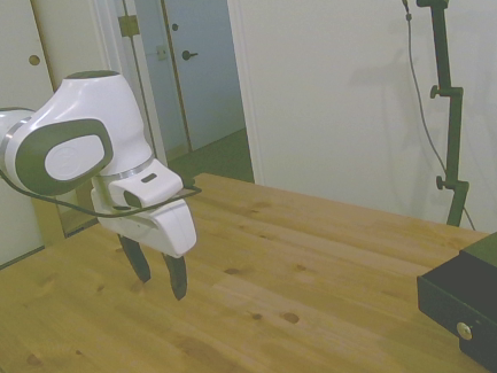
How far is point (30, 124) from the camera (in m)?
0.520
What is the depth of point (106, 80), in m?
0.568
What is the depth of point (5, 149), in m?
0.522
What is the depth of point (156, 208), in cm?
58.6
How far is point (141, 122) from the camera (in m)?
0.612
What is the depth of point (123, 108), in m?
0.581
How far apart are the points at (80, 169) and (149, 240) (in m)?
0.160
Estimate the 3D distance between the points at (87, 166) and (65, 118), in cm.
6.2
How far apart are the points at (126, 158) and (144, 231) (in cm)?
11.3
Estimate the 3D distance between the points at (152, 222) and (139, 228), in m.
0.038
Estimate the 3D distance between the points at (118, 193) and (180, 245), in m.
0.106
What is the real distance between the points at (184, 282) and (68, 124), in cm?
29.8
